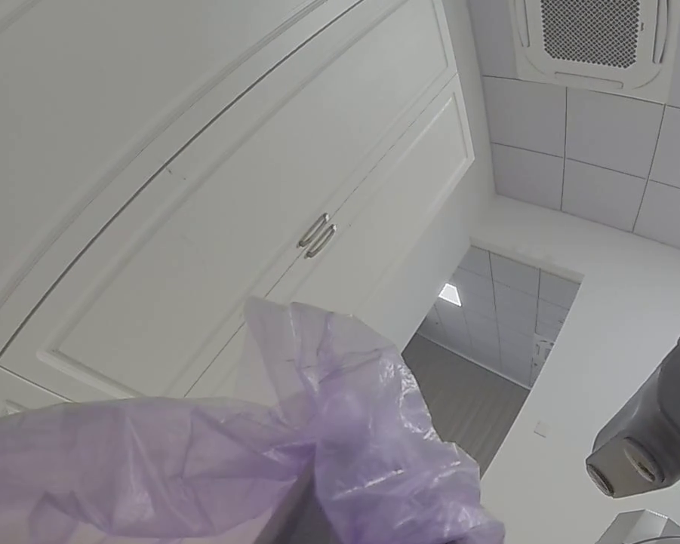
### How far does the camera sit from the point at (x=560, y=304)?
A: 3.80 metres
B: 17.48 metres
C: 10.51 metres
D: 6.32 metres
A: 3.80 metres

### The point at (x=85, y=151) vs the point at (x=490, y=106), which is nearer the lens?
A: the point at (x=490, y=106)
B: the point at (x=85, y=151)
B: the point at (x=85, y=151)

### Give me the depth of the point at (x=604, y=16).
A: 5.25 metres
B: 2.19 metres
C: 1.41 metres
D: 3.39 metres
C: 1.41 metres

### Quick one: depth of the point at (x=635, y=134)?
A: 0.52 metres
B: 0.98 metres
C: 1.83 metres
C: 1.83 metres

### Give me the range from the camera to the point at (x=582, y=521).
A: 1.78 metres
B: 1.26 metres
A: 1.78 metres

### Check whether the distance from the camera to the point at (x=512, y=183) exceeds 6 metres.
A: Yes
B: No
B: No

